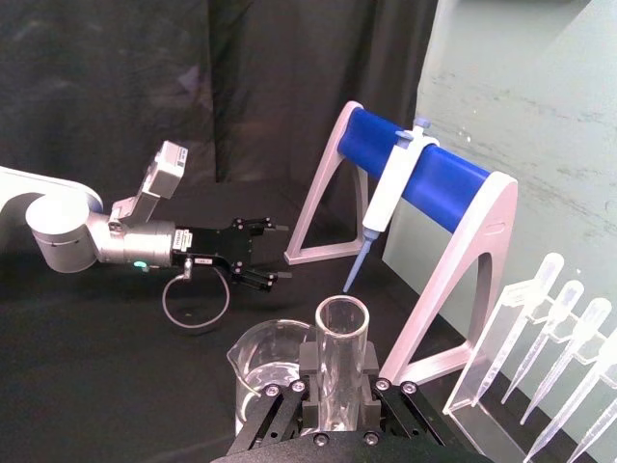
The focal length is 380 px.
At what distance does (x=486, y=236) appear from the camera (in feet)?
1.221

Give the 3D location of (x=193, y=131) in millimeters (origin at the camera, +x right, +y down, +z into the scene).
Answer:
(-247, -218, 819)

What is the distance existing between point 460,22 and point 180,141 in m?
0.659

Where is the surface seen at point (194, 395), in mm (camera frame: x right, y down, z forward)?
(-127, 183, 421)

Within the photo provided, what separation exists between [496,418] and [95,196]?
1.805 feet

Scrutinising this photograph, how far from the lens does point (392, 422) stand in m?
0.130

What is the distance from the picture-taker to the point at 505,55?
73.9 centimetres

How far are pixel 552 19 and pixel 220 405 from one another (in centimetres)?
80.4

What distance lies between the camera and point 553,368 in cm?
33.9

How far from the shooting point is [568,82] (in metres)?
0.647

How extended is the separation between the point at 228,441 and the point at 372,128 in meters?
0.411

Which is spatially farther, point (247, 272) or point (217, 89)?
point (217, 89)

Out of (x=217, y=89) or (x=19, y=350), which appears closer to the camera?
(x=19, y=350)

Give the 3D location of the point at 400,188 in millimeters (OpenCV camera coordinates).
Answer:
(106, -50, 435)

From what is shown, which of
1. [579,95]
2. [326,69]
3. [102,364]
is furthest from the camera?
[326,69]

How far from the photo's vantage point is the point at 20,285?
52.7 centimetres

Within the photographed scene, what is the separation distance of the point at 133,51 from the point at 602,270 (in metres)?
0.914

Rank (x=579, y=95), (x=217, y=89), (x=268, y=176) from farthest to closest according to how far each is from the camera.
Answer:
1. (x=268, y=176)
2. (x=217, y=89)
3. (x=579, y=95)

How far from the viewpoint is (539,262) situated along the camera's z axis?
0.735m

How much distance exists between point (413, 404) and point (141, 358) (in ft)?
1.350

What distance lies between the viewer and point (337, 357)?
5.24 inches

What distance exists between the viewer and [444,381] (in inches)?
19.06

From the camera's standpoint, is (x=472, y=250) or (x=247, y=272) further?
(x=247, y=272)
